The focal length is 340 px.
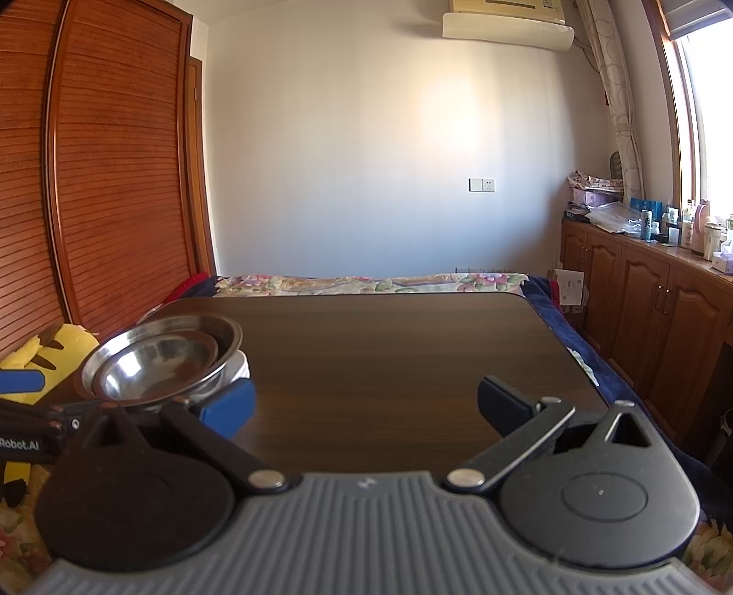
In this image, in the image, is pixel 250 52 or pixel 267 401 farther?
pixel 250 52

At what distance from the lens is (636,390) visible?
1.158 m

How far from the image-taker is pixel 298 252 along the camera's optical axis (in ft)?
7.681

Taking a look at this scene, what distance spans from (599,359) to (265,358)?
3.064 ft

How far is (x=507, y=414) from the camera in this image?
0.103 metres

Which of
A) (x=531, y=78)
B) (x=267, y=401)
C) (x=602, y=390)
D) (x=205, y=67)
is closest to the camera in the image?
(x=267, y=401)

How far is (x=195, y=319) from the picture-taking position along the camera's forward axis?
0.304 meters

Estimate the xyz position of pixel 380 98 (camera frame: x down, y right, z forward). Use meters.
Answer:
(-1.327, 0.071, 1.935)

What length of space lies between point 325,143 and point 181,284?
4.405 feet

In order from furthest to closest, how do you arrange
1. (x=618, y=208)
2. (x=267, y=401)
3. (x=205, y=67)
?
(x=205, y=67) > (x=618, y=208) > (x=267, y=401)

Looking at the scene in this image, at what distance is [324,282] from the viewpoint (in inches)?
62.60

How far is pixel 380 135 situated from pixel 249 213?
1069 mm

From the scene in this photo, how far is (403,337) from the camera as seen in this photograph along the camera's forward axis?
0.439m

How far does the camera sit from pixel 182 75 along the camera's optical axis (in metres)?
1.096

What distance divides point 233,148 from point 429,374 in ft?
7.827

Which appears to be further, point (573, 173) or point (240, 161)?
point (240, 161)

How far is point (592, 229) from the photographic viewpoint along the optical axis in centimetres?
160.7

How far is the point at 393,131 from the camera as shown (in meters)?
2.004

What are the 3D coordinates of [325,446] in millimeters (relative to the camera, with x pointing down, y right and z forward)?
(119, -36, 259)

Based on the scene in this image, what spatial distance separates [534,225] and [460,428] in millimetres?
2168

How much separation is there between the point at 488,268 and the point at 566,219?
2.141ft

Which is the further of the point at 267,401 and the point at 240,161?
the point at 240,161

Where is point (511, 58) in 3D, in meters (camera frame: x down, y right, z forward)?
(-1.644, 0.961, 1.708)
